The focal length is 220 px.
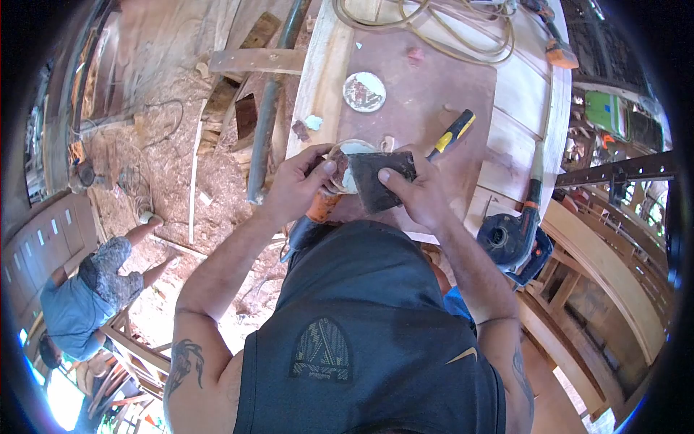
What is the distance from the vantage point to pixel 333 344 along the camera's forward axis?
0.608ft

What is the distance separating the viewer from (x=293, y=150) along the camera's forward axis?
433 millimetres

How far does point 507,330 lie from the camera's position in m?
0.263

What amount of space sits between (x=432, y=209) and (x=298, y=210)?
0.191m

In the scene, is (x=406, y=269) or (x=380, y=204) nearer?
(x=406, y=269)

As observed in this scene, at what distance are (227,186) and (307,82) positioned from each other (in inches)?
45.47

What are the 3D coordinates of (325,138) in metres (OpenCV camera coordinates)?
(-0.034, -0.184, 0.427)

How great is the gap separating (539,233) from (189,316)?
0.761 metres

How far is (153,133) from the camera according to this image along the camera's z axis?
42.37 inches

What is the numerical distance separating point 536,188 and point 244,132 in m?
1.017

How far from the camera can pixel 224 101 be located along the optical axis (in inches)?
23.17

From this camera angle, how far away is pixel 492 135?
0.423 m

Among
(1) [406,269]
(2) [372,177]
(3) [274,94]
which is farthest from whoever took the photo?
(3) [274,94]

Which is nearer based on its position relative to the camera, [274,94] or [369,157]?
[369,157]

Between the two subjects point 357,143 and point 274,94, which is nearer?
point 357,143

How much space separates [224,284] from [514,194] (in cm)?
73.6

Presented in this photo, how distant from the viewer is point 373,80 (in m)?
0.371

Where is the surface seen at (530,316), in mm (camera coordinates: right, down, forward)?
(1598, 749, 1269)

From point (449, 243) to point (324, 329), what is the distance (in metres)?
0.222

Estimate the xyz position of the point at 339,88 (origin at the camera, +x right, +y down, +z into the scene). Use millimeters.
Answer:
(-6, -281, 383)

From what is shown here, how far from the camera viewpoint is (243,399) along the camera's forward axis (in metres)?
0.134

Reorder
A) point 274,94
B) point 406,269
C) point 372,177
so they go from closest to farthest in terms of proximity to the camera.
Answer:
point 406,269
point 372,177
point 274,94

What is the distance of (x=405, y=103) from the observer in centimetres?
39.4
